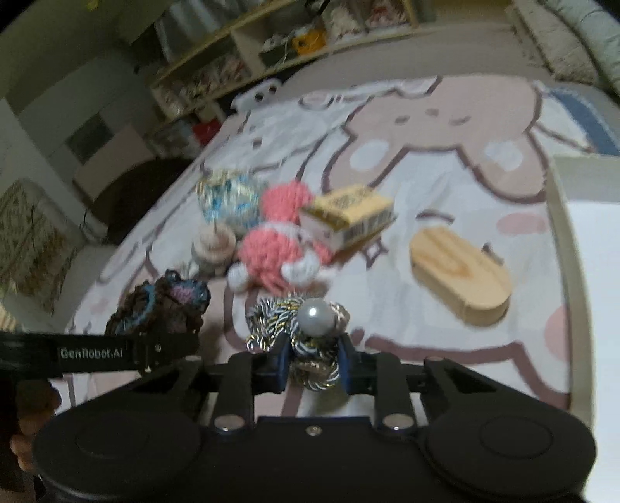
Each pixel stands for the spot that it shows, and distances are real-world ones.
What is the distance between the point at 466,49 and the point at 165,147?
1.815 meters

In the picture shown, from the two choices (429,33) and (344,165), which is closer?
(344,165)

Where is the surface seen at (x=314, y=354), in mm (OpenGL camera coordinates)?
(-1, -40, -128)

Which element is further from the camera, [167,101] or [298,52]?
[167,101]

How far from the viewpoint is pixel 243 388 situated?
7.2 centimetres

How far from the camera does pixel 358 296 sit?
0.228 meters

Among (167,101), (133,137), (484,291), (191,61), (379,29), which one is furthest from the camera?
(133,137)

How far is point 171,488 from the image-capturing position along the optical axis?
0.034m

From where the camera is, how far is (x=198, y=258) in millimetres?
284

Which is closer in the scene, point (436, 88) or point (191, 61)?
point (436, 88)

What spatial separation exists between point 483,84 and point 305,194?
0.378 m

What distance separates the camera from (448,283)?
18.4 cm

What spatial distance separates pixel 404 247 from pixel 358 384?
0.560 feet

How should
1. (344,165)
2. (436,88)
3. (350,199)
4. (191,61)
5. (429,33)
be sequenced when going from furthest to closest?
(191,61) > (429,33) > (436,88) > (344,165) > (350,199)

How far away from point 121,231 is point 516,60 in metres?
1.482

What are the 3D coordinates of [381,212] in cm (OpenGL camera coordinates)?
(5.9, 5.0, -25.2)

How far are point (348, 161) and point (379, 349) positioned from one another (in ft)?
0.813

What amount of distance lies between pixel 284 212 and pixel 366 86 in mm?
401

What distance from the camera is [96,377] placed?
10.28 inches

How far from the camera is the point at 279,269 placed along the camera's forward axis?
0.242 meters

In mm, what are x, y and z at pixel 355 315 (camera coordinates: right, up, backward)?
(30, -37, -218)

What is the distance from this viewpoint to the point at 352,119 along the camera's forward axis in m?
0.425

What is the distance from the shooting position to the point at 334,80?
0.629m
